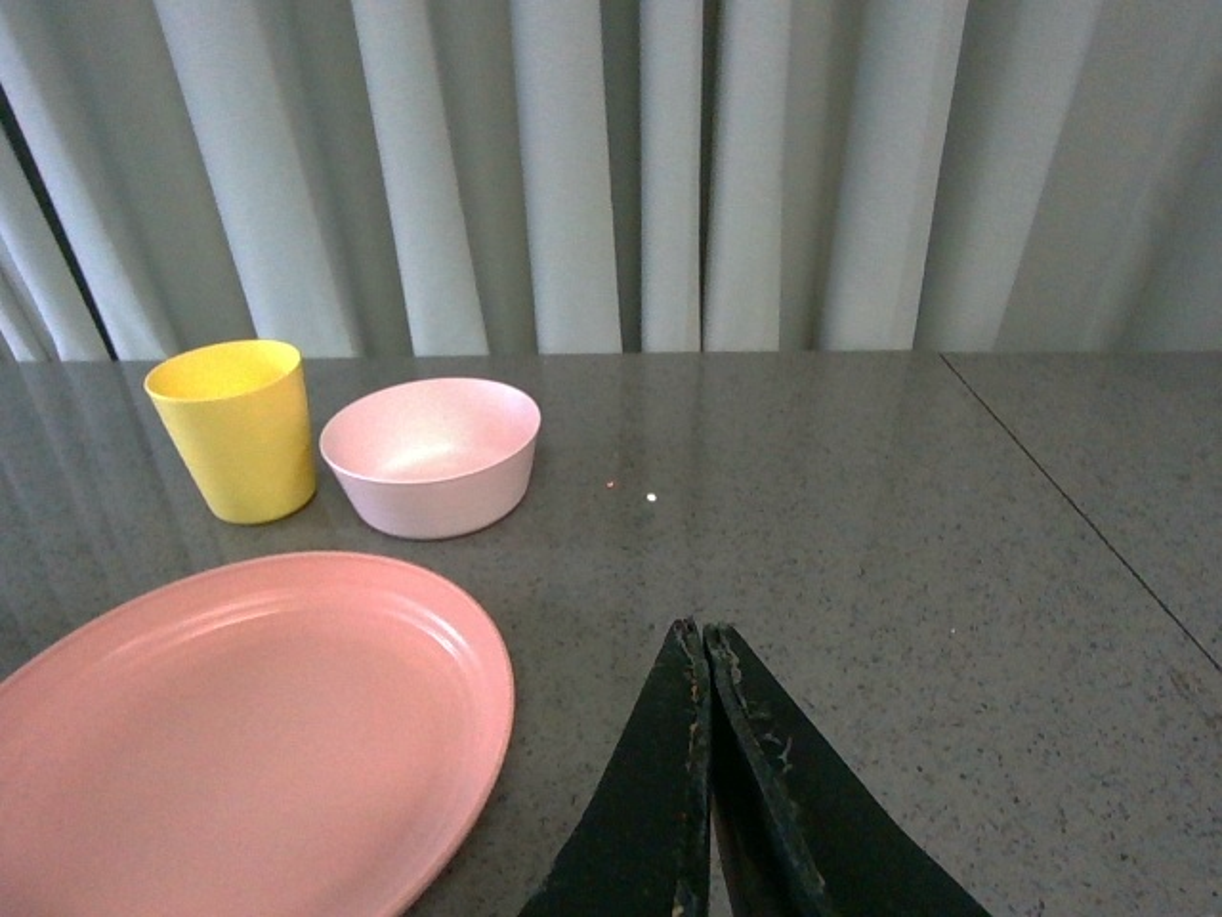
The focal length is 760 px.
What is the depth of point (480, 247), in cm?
59.0
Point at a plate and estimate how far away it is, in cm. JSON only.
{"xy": [273, 736], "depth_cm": 29.2}
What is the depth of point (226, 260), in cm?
60.9
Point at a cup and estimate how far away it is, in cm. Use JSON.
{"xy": [226, 400], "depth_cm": 36.9}
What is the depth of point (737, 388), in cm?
56.3
